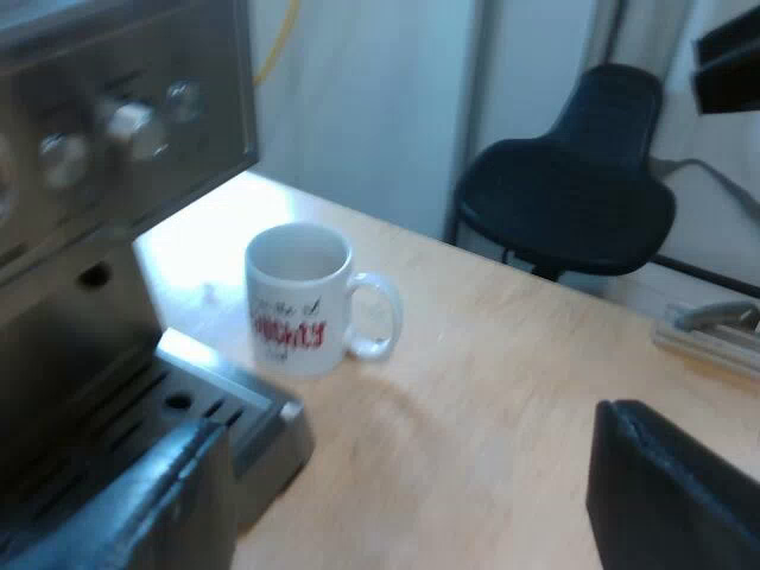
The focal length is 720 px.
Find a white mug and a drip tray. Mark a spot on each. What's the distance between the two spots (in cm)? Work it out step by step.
White mug: at (304, 291), depth ~ 50.4 cm
Drip tray: at (75, 451), depth ~ 42.7 cm
Gap across the image ~ 15.7 cm
Depth gap = 50.4 - 42.7 = 7.7 cm
Total distance = sqrt(gap across the image**2 + depth gap**2) = sqrt(15.7**2 + 7.7**2) = 17.5 cm
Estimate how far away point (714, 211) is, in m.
1.36
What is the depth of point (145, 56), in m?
0.28
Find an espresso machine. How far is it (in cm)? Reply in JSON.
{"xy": [107, 456], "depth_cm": 42.6}
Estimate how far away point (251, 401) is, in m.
0.46
